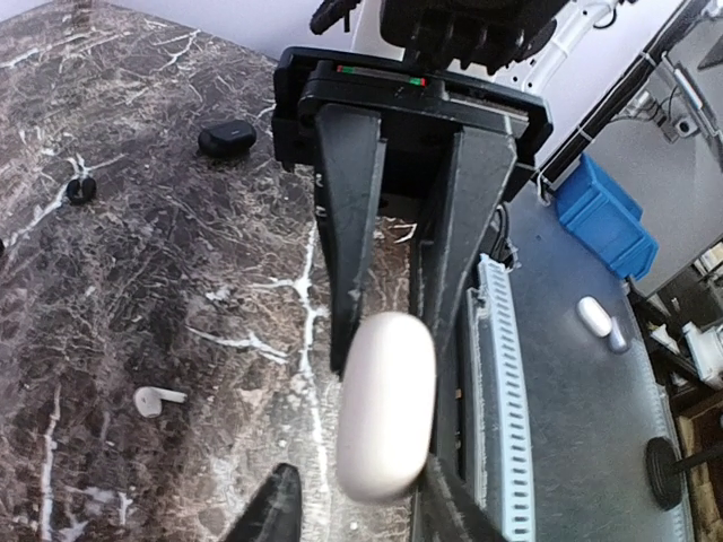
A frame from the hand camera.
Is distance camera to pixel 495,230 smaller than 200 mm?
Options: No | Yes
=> No
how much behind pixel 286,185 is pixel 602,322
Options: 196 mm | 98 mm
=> 98 mm
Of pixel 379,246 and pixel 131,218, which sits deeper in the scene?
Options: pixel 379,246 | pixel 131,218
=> pixel 379,246
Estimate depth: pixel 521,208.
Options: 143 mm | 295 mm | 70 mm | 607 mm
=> 607 mm
